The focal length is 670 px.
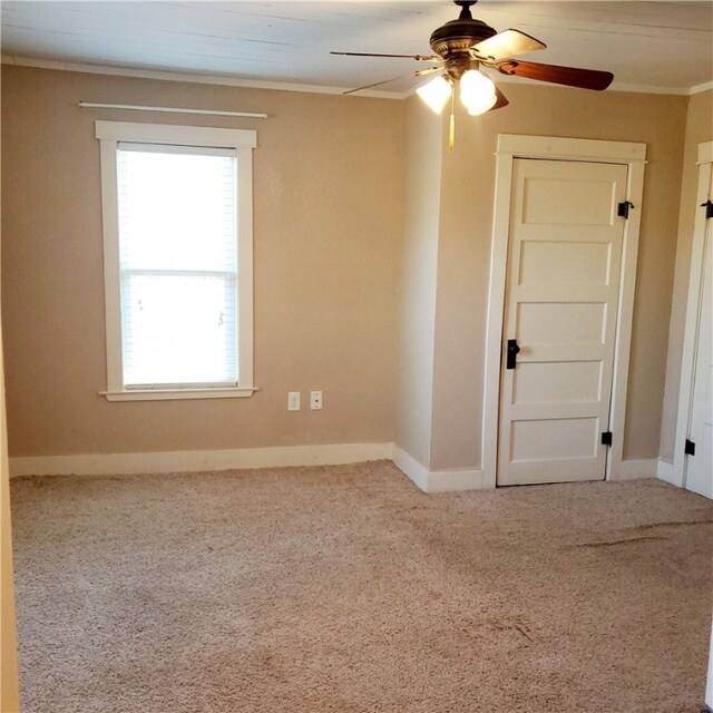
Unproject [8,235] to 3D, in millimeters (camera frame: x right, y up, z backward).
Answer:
(-2026, 703, -3926)

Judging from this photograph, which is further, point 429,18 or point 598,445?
point 598,445

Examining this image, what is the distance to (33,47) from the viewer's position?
357 cm

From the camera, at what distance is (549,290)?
4.12m

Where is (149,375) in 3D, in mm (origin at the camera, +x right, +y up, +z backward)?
(-1305, -123, -4262)

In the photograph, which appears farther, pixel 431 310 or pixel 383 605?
pixel 431 310

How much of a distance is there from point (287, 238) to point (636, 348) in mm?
2347

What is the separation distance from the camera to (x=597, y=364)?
169 inches

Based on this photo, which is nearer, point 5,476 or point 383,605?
point 5,476

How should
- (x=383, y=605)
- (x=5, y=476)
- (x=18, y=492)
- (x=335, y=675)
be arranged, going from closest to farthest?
(x=5, y=476) < (x=335, y=675) < (x=383, y=605) < (x=18, y=492)

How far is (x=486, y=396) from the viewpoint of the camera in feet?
13.5

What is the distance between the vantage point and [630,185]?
414 centimetres

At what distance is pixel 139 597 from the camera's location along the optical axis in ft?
9.12

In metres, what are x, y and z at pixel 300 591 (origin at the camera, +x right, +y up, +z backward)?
(-0.24, -0.99, -2.86)

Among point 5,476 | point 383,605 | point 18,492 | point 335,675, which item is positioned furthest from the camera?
point 18,492

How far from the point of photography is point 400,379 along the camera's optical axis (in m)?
4.56

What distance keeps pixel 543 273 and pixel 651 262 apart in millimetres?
755

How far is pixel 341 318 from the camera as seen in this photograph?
449 centimetres

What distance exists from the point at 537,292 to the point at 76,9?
9.30 feet

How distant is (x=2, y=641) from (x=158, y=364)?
127 inches

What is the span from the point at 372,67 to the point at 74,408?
2.69 meters

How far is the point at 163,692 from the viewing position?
2170mm

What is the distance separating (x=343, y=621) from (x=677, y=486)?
2.69m
